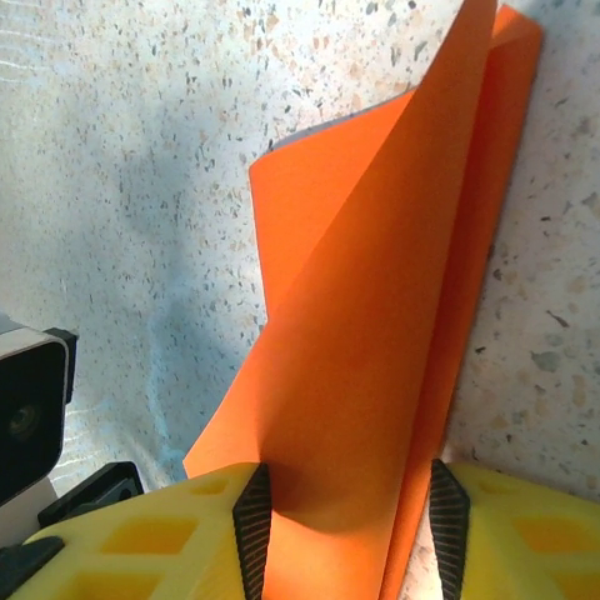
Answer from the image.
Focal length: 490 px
The up/down move of the end effector in its own frame that lines it up with the orange paper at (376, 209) is 5.1 cm up.
The forward offset of the orange paper from the gripper's fingertips along the gripper's pointing direction is 0.9 cm.
The horizontal offset in the image from the tool tip to the orange paper is 0.4 cm to the right.
